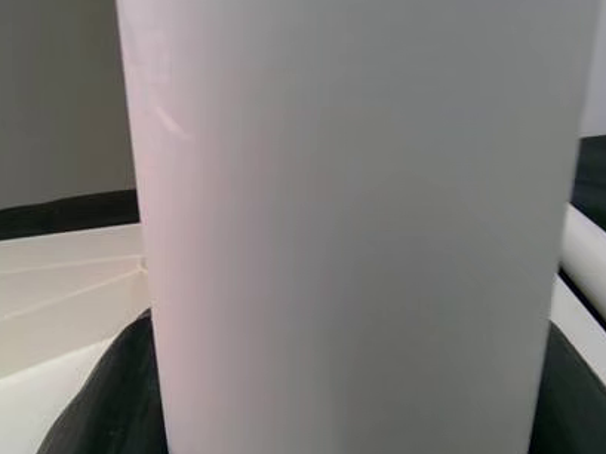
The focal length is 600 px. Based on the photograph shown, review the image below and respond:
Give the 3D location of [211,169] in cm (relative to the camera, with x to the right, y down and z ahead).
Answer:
(-0.8, -0.5, 5.5)

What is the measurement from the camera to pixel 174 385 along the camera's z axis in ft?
0.19

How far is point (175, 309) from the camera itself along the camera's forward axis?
57mm

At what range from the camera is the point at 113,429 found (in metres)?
0.06

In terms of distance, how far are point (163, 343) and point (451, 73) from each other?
0.04 m

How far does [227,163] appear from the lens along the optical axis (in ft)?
0.18

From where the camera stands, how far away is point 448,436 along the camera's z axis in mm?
55

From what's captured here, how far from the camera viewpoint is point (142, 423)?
0.06 meters

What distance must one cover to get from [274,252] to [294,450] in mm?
18

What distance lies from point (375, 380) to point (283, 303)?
1.1 centimetres

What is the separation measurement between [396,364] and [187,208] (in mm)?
24

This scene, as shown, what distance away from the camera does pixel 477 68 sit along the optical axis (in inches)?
2.30

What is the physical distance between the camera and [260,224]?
0.179 ft

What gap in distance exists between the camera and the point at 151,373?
0.07m

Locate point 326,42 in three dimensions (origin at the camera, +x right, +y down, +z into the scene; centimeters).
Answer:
(0.2, -1.7, 5.6)

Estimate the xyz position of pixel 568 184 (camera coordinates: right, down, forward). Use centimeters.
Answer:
(2.7, -0.4, 6.4)
